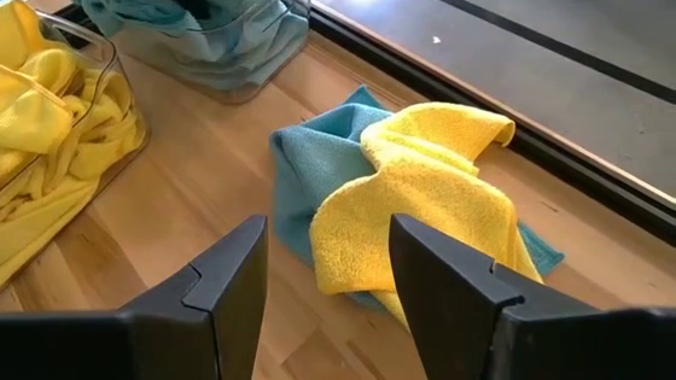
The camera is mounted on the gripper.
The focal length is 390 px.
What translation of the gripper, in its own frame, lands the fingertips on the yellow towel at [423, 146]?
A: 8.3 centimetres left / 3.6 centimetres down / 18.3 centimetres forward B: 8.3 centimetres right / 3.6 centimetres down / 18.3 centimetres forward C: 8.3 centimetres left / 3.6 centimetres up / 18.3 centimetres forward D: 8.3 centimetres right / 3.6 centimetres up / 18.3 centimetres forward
B
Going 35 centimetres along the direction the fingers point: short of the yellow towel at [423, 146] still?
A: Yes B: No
B
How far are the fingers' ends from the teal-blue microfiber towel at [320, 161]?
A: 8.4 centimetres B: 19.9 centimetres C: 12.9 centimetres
B
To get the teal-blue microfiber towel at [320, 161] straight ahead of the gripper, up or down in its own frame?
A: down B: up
A
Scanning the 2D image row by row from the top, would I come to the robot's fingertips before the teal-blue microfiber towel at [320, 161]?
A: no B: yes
A
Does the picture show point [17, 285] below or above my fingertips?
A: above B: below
B
